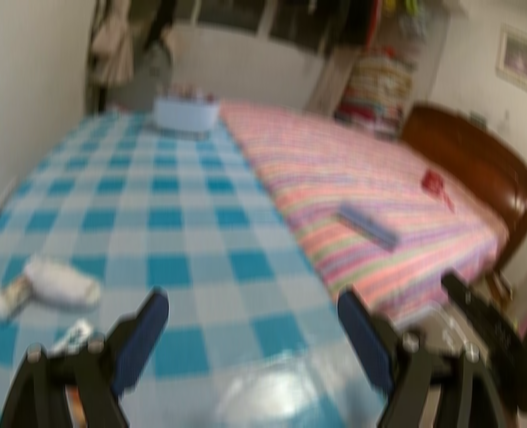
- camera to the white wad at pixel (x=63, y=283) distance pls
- Around 18.4 centimeters.
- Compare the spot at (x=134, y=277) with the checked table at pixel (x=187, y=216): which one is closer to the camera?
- That's the spot at (x=134, y=277).
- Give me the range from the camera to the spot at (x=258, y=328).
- Its depth is about 25.2 centimeters.
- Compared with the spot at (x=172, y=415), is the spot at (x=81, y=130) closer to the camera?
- No
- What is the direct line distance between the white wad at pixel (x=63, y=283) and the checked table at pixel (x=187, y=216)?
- About 23.0 centimeters apart.
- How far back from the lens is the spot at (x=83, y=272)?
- That's 23.9 centimeters.
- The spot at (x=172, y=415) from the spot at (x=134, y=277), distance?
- They're about 17.0 centimeters apart.
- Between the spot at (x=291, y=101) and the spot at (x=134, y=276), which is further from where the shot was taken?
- The spot at (x=291, y=101) is deeper.
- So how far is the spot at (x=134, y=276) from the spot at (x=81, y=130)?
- Roughly 66.2 centimeters.
